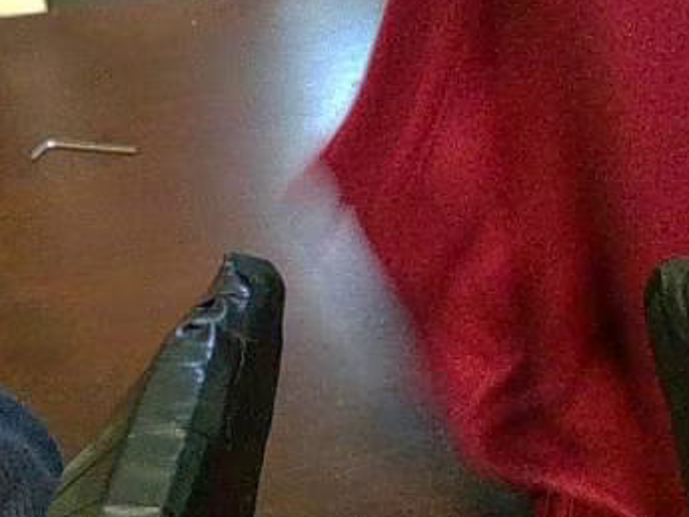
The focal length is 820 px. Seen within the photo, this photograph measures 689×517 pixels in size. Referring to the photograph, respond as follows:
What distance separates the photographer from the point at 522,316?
210mm

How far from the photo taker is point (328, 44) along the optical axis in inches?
21.35

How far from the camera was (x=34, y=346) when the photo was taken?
32.7 cm

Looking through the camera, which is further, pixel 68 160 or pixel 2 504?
pixel 68 160

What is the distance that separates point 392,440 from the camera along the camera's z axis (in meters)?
0.284

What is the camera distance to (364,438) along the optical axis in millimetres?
286

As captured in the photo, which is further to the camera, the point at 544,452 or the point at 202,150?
the point at 202,150

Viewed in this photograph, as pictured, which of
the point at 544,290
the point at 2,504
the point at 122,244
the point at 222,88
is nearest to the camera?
the point at 2,504

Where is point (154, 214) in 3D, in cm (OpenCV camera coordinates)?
(-9.2, -2.2, 39.5)

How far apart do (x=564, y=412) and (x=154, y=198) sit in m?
0.252

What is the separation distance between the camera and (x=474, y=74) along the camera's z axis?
19.3 cm

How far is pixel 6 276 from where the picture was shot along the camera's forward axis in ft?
1.185

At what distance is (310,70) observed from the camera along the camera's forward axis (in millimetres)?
513

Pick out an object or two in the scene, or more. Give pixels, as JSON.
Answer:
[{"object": "red garment", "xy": [628, 130]}]

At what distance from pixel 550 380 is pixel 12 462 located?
0.132 m

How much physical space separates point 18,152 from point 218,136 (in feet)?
0.360

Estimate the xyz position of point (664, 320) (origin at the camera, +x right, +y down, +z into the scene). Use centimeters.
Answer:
(3.9, 0.8, 9.9)

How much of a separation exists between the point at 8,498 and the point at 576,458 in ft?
0.475
